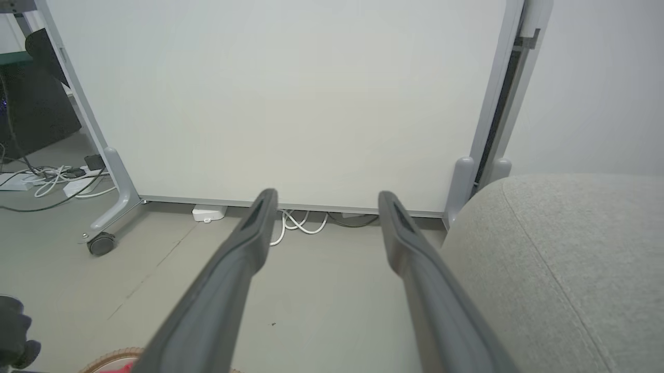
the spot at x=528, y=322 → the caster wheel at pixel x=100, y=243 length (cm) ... 92.3
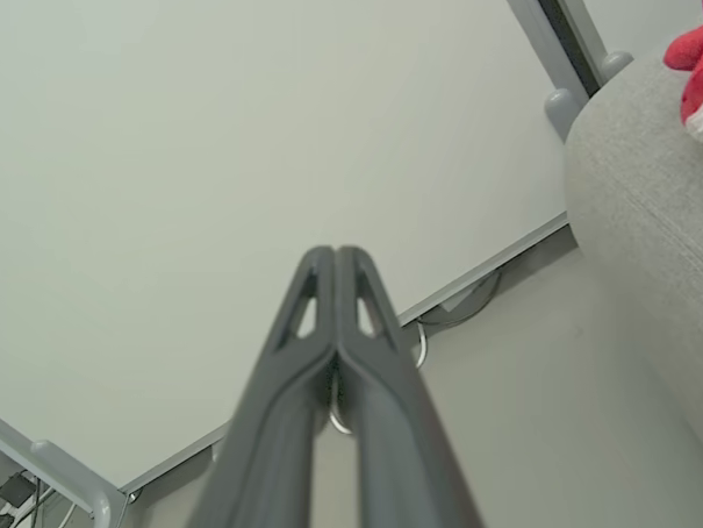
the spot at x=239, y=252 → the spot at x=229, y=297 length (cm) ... 7.6
